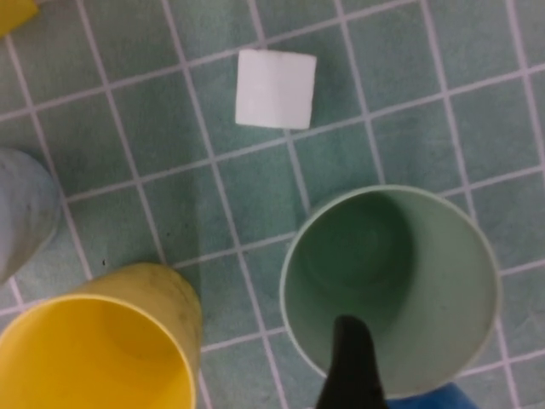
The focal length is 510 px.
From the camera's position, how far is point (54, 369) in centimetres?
22.5

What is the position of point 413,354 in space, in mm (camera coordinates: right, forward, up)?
(57, 202, -56)

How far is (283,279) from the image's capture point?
0.180m

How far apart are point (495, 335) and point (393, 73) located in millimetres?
144

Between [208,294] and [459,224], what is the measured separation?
0.130m

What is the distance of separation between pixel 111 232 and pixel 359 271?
5.02 inches

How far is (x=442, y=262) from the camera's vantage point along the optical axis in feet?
0.719

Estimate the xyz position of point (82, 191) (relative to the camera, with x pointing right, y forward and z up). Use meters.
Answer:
(-0.092, 0.259, 0.010)

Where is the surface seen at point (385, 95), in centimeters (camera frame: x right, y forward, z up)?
(5.7, 24.9, 5.6)

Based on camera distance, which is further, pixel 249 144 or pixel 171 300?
pixel 249 144

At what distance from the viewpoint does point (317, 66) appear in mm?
248

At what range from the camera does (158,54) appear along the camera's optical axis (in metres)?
0.249

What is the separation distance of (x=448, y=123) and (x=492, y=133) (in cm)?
2.2

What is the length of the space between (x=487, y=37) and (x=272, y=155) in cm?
11.6

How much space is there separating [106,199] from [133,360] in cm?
8.5

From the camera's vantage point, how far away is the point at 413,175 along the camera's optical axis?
25.4cm

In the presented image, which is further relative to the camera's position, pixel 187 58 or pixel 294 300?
pixel 187 58

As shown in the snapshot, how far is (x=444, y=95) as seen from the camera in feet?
0.817

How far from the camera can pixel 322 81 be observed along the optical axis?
0.817 ft

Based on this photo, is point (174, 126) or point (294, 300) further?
point (174, 126)

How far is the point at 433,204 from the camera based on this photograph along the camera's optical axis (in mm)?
194
